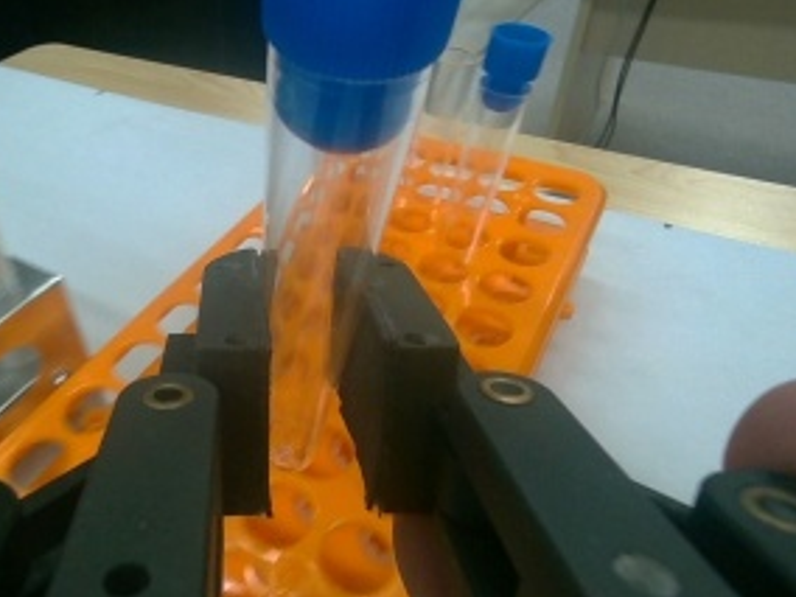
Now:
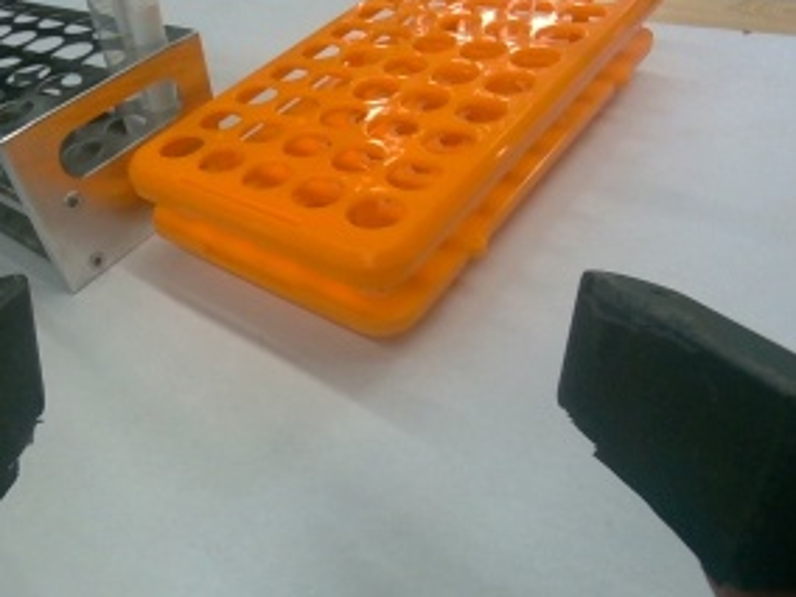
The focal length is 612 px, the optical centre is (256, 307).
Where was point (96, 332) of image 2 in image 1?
out of view
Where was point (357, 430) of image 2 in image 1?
out of view
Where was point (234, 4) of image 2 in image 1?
[118, 130]
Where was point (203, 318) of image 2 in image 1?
out of view
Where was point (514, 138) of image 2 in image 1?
hidden
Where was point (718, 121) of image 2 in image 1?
[667, 358]
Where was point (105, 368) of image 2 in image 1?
out of view
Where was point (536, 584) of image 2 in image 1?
out of view
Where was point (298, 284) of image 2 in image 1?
out of view
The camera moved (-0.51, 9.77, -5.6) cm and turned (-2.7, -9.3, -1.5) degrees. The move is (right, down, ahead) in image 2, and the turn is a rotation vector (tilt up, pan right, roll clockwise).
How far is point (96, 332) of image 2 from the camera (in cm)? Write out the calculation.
In image 1: out of view, so can't triangulate
Depth by eye ≈ 24.4 cm
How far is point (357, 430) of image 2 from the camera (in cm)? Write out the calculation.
In image 1: out of view, so can't triangulate
Depth by eye ≈ 19.1 cm
